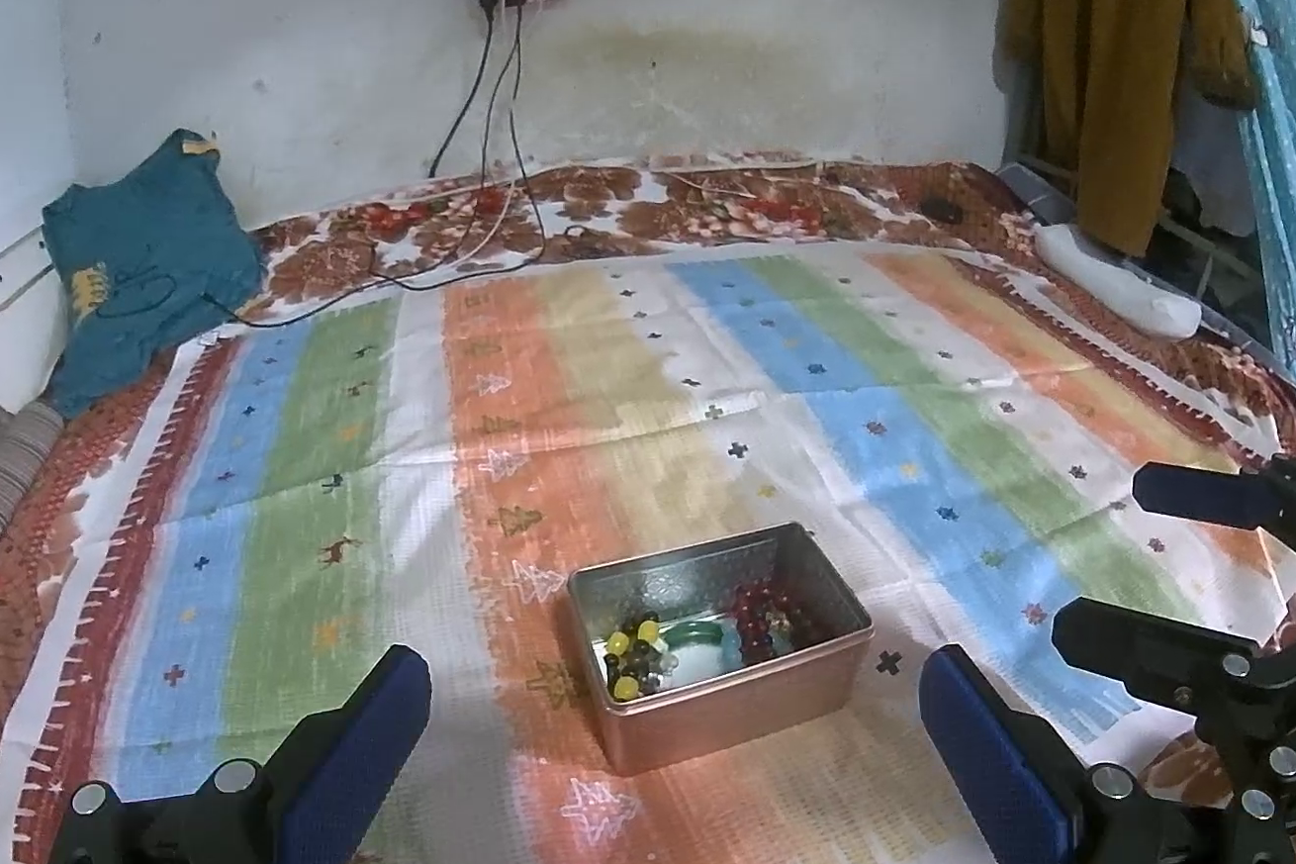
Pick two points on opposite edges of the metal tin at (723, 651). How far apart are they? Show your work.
True size ≈ 11.2 cm
Opposite edges: (693, 546), (749, 739)
Apparent size = √((749 - 693)² + (739 - 546)²) = 201 px
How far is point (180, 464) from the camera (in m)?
0.47
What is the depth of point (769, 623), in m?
0.36
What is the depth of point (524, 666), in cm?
33.3
